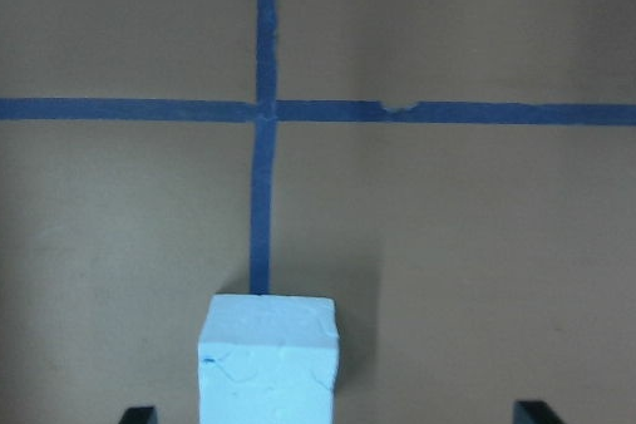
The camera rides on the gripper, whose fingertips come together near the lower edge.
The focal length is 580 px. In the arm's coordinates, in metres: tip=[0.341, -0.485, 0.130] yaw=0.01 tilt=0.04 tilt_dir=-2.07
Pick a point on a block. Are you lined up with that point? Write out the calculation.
Block: pixel (267, 349)
Where the gripper would land: (318, 283)
Gap right in the image ~ -0.022 m
Gap up in the image ~ -0.012 m
Image right, in the arm's axes = (cos(yaw), sin(yaw)) = (cos(0.01), sin(0.01)) = (1.000, 0.010)
Image up, in the arm's axes = (-sin(yaw), cos(yaw)) = (-0.010, 1.000)
Move = gap right * image right + gap up * image up = -0.022 * (1.000, 0.010) + (-0.012) * (-0.010, 1.000) = (-0.022, -0.012) m
Target = tip + move = (0.341, -0.485) + (-0.022, -0.012) = (0.319, -0.497) m
Length of the move = sqrt((-0.022)**2 + (-0.012)**2) = 0.025 m
Lined up (within 0.02 m)? 0.025 >= 0.02, so no
